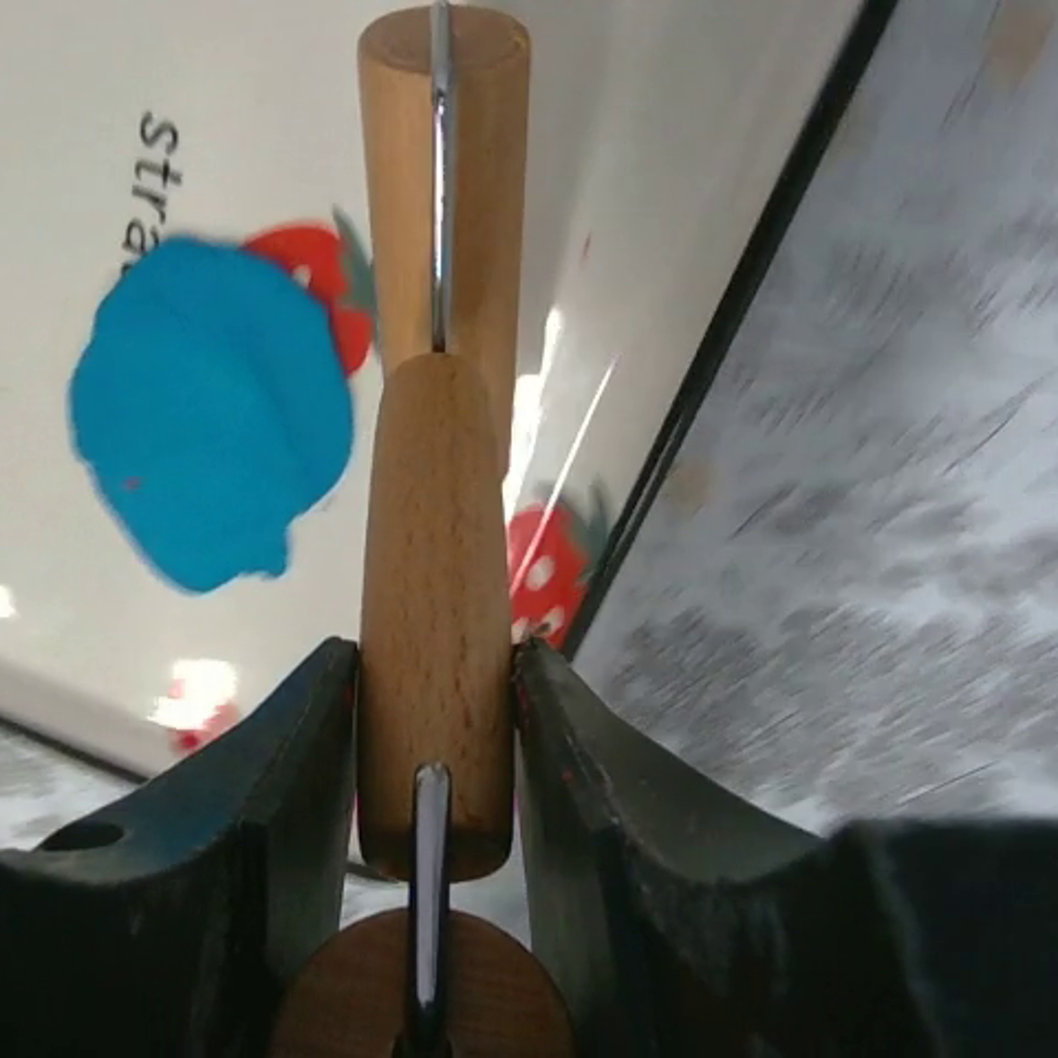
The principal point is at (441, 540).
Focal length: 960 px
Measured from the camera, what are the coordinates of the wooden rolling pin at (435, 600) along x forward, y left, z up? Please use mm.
(138, 1, -9)
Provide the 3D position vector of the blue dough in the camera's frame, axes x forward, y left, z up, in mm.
(293, 72, 47)
